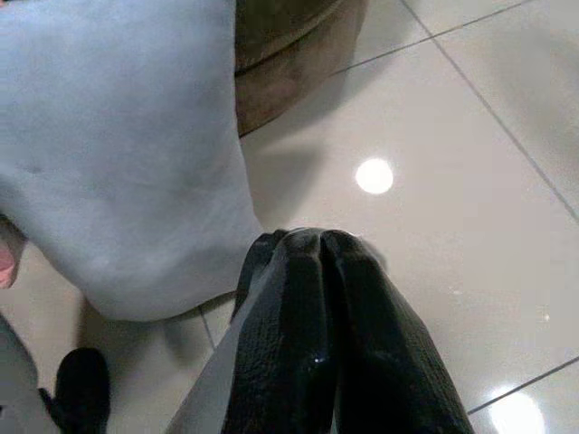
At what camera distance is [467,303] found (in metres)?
0.537

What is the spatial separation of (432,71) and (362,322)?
72.5 centimetres

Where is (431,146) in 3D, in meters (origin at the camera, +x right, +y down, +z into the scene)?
(0.245, -0.114, 0.627)

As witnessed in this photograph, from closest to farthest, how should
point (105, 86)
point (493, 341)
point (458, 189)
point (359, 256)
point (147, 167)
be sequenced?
point (359, 256)
point (105, 86)
point (147, 167)
point (493, 341)
point (458, 189)

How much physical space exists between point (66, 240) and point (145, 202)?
84 mm

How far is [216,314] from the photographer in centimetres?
54.0

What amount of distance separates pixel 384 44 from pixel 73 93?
24.48 inches

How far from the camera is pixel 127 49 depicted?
23.7cm

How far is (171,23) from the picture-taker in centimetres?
24.1

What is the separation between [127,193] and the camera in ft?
0.964

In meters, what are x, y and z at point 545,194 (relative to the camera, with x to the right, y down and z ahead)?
(0.409, -0.030, 0.584)

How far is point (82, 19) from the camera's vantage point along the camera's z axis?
231 millimetres

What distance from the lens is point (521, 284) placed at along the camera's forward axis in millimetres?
541

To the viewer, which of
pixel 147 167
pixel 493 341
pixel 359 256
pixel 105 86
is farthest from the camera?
pixel 493 341

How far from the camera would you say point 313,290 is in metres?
0.066

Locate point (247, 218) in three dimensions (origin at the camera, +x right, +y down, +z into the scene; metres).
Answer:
(-0.045, 0.005, 0.406)

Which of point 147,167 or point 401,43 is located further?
point 401,43

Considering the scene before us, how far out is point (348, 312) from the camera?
0.063 m

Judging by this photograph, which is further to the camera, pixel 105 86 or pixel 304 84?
pixel 304 84

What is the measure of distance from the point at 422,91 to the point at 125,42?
56.4cm

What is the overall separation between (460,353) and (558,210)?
0.277 m

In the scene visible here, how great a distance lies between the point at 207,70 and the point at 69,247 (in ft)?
0.667

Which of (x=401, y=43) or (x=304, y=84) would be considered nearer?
(x=304, y=84)
